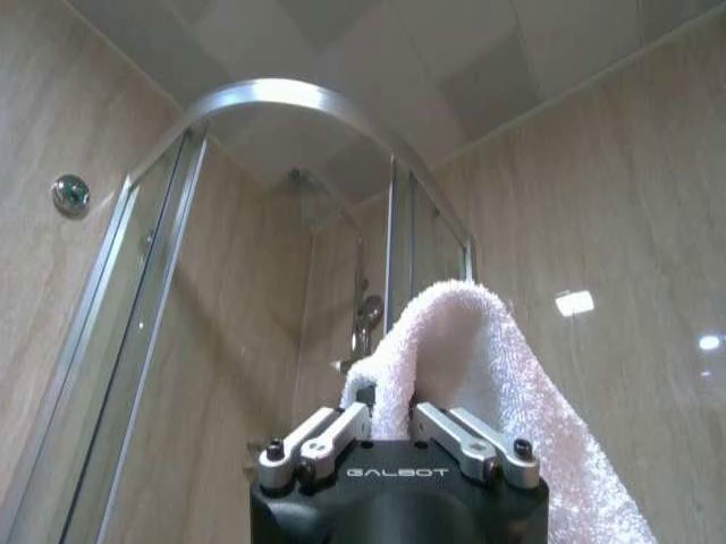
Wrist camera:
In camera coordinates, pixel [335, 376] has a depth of 1.58 m.
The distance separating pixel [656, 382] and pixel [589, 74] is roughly 0.81 m.
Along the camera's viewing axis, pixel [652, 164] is 1.09 m out.
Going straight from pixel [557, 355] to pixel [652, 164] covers 0.51 m.
